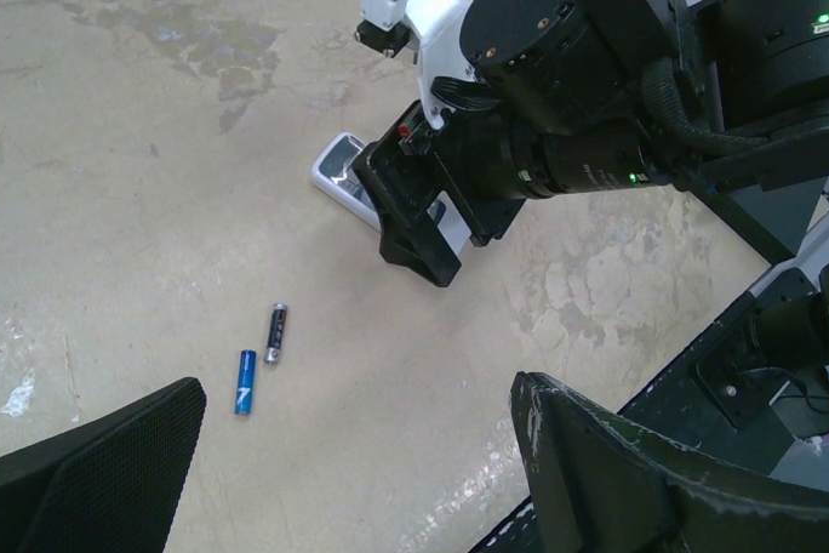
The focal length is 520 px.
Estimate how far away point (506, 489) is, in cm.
38.5
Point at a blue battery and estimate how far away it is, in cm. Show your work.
Position in the image: (246, 369)
Endpoints: (242, 414), (249, 350)
Apparent size = √((249 - 242)² + (414 - 350)²) = 64 px
True size ≈ 4.2 cm
Distance = focal length · true size / apparent size = 520 · 4.2 / 64 = 34.1 cm
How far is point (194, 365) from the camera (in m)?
0.35
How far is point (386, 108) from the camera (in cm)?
45.9
